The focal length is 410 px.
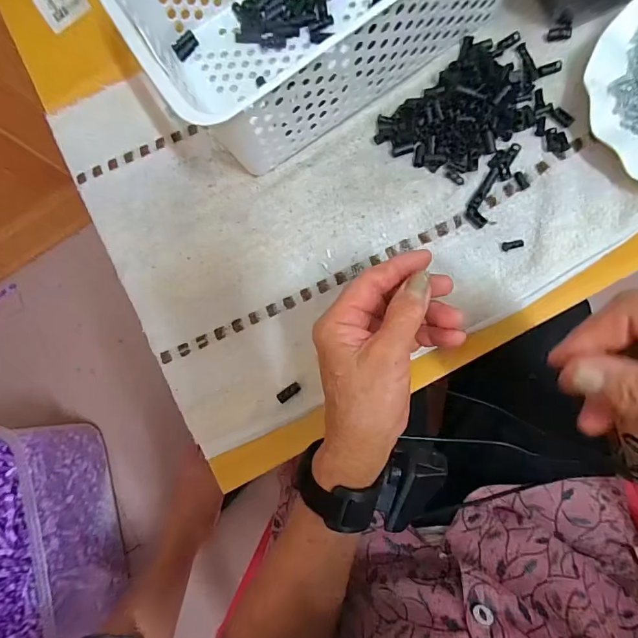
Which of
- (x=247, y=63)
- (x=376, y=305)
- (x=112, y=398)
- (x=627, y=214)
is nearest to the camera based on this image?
(x=376, y=305)

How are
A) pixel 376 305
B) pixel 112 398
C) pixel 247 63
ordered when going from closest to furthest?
pixel 376 305
pixel 247 63
pixel 112 398

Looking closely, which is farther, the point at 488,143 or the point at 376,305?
the point at 488,143

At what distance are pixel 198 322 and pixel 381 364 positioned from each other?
0.653 feet

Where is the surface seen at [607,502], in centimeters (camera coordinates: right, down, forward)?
(26.5, 16.9, 37.4)

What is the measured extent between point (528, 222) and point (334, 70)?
212 millimetres

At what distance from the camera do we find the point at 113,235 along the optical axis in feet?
1.260

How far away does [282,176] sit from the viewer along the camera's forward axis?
1.219 ft

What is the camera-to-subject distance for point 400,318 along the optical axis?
250 millimetres

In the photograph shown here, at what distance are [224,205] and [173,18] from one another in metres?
0.185

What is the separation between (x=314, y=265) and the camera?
1.196 feet

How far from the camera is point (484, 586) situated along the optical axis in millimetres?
287

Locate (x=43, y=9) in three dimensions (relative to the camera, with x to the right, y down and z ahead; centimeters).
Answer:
(-29.0, -32.6, 42.7)

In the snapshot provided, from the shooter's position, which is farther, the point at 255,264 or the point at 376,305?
the point at 255,264

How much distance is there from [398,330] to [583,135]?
0.262 metres

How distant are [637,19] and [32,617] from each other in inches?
44.34

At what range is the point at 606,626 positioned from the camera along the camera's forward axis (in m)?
0.306

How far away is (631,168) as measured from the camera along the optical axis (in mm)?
325

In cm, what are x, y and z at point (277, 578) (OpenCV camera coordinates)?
(-3.0, 18.4, 28.8)

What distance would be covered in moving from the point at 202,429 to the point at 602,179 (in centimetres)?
40.1

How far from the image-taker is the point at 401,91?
0.363 metres

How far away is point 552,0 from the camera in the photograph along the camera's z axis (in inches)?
13.68
